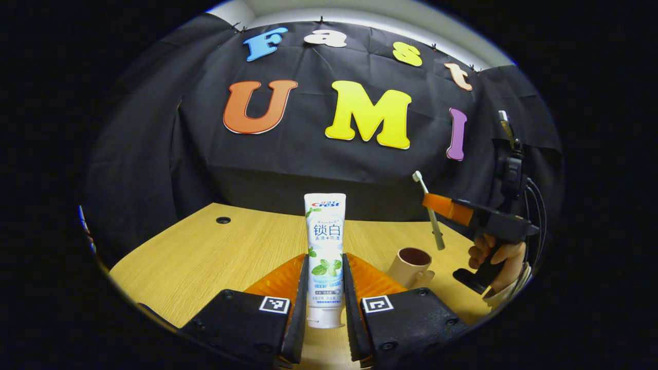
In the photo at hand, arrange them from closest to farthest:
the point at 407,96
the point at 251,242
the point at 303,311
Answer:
the point at 303,311 < the point at 251,242 < the point at 407,96

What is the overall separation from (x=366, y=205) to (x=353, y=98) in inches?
19.31

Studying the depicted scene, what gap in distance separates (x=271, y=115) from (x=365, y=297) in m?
0.638

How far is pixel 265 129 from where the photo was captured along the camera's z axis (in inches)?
21.20

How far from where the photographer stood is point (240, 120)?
0.516 meters

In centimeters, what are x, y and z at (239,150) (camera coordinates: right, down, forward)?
(-32.4, -15.8, 53.5)

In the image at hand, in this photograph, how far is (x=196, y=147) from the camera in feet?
1.592

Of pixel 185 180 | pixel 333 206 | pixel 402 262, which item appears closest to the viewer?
pixel 333 206

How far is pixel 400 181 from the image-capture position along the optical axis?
0.631m

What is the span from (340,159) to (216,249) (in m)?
0.516

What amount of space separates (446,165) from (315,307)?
0.789m

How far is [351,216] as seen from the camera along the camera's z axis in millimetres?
639

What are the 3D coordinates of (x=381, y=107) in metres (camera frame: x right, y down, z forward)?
(0.225, -0.377, 0.571)

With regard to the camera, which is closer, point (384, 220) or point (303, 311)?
point (303, 311)

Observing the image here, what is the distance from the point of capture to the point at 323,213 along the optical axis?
0.440 ft

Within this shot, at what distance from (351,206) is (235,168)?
476mm

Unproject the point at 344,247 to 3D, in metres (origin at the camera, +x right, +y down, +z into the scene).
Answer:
(0.049, 0.185, 0.421)

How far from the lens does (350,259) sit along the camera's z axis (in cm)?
13.3

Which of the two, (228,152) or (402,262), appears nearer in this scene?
(402,262)

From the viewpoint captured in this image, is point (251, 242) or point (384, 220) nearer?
point (251, 242)

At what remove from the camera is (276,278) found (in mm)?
98

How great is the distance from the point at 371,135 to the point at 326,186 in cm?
28.3

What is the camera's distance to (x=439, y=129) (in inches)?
22.67
